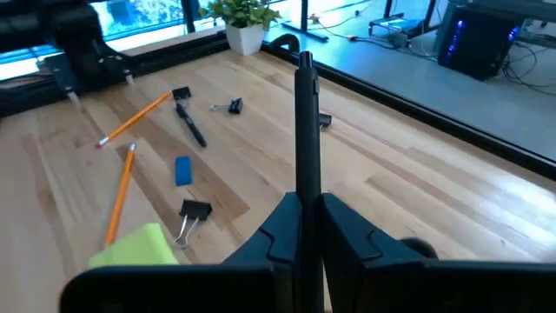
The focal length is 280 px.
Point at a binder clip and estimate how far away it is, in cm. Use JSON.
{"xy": [195, 211], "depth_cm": 32.5}
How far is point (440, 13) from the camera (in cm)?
318.0
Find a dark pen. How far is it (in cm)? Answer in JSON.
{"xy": [180, 109], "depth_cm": 49.5}
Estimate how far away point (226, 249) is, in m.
0.30
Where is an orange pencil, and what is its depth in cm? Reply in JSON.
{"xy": [116, 211], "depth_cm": 33.2}
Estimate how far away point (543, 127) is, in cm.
196.9
